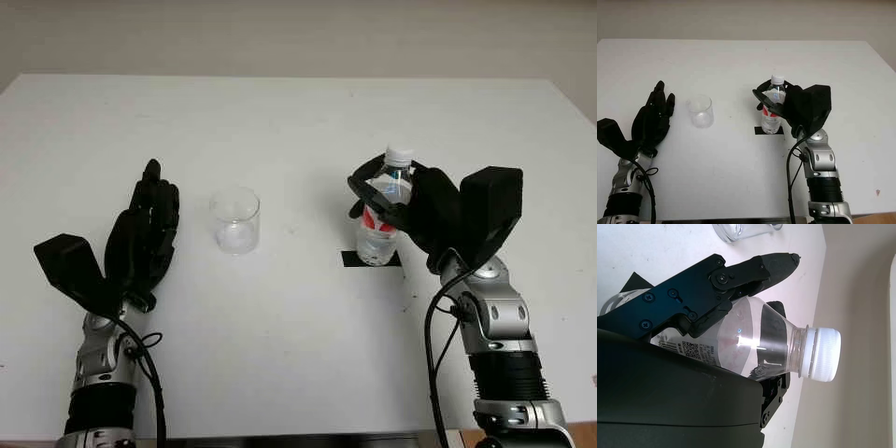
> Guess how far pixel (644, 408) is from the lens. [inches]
2.0 inches
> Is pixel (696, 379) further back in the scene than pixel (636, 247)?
no
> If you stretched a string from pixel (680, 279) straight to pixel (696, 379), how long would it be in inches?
1.6 inches
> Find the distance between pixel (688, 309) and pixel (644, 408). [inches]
1.5 inches
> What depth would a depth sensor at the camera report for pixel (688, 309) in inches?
2.9 inches
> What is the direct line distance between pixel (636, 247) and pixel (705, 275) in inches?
6.0 inches
